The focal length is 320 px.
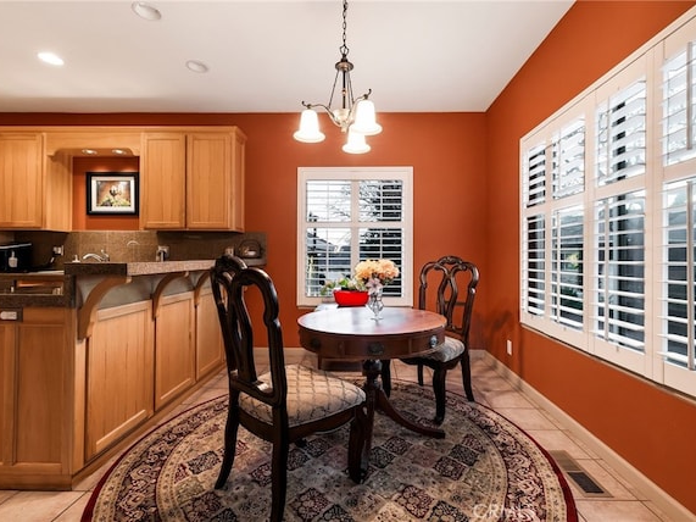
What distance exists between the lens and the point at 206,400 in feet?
8.49

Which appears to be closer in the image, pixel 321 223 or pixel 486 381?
pixel 486 381

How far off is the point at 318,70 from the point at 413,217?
1826 millimetres

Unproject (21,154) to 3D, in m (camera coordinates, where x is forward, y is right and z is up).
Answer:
(3.34, -3.55, 1.16)

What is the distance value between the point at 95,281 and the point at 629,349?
2.82 m

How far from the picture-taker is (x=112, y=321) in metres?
1.80

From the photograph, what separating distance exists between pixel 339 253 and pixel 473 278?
64.7 inches

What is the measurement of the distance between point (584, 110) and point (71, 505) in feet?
11.6

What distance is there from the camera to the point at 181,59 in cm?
277

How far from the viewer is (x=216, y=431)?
210 cm

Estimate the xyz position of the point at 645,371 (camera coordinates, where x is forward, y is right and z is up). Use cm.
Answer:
(162, 143, -53)

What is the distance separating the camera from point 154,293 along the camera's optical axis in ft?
7.15

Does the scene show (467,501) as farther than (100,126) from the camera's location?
No

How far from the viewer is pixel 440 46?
8.66 feet

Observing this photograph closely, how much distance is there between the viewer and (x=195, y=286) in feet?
9.25

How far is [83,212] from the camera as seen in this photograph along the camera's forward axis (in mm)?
3745

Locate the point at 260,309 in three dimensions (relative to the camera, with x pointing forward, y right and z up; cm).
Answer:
(383, -106, -58)

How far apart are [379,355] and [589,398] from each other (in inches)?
57.3

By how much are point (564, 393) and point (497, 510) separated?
3.85 ft

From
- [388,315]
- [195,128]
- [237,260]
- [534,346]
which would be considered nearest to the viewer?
[237,260]

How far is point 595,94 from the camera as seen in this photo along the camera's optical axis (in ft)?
6.54

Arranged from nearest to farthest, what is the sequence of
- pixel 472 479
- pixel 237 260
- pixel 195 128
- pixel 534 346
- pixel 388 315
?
pixel 237 260
pixel 472 479
pixel 388 315
pixel 534 346
pixel 195 128

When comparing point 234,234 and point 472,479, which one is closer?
point 472,479
